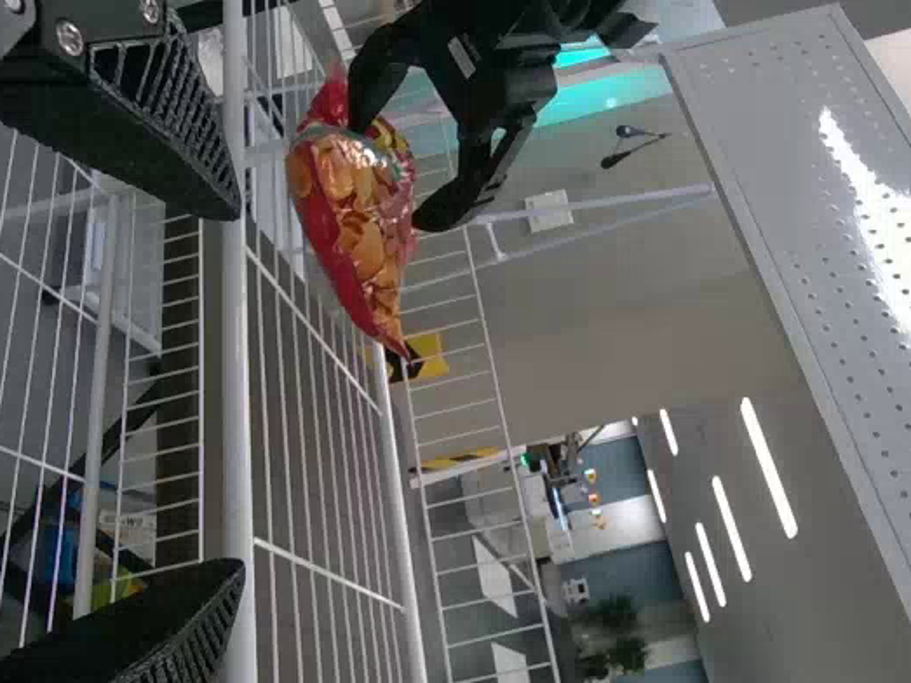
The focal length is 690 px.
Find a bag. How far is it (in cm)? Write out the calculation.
Position in the image: (350, 216)
Edges: (301, 224), (409, 222)
Apparent size = sqrt((409 - 301)^2 + (224 - 222)^2) = 108 px
Physical size: about 7.7 cm
Distance from the camera = focal length * physical size / apparent size = 690 * 7.7 / 108 = 49.2 cm
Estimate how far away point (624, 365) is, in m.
2.05
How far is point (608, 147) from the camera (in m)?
1.99
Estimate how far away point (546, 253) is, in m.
1.87
